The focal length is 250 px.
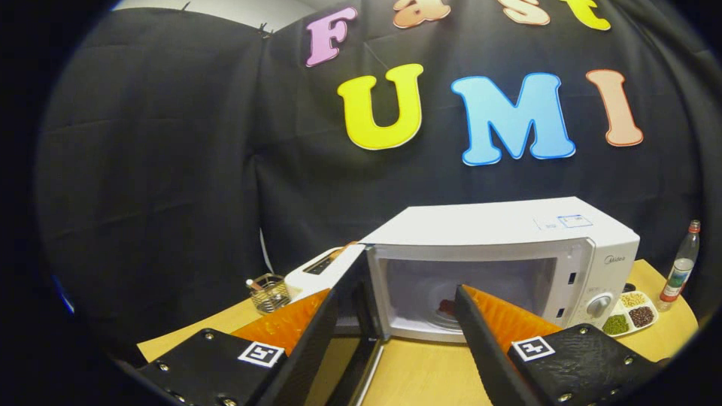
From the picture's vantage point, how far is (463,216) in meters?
0.38

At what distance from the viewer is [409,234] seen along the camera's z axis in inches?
13.26

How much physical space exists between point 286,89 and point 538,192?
1026 millimetres

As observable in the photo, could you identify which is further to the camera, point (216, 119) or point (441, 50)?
point (216, 119)

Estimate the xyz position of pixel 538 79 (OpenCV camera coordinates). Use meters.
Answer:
(0.498, -0.414, 0.487)

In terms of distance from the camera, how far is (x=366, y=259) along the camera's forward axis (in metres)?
0.33

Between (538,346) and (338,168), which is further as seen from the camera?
(338,168)

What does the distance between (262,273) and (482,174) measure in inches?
37.37

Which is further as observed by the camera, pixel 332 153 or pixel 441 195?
pixel 332 153

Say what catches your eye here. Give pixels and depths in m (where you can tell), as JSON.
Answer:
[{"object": "white microwave", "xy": [508, 245], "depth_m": 0.233}, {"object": "small wire basket", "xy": [269, 292]}, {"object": "clear bottle", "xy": [681, 266]}, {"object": "wooden table", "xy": [425, 389]}, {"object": "white toaster", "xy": [316, 266], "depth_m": 0.458}]

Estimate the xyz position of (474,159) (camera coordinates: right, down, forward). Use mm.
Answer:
(318, -140, 630)

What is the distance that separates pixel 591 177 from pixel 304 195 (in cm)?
96.2

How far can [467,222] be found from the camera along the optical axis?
34.3 cm

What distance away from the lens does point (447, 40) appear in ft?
1.98

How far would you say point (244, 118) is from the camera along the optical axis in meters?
0.91

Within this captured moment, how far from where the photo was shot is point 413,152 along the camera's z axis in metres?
0.72

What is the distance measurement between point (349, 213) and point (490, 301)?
736 mm

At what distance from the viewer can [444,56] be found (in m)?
0.62
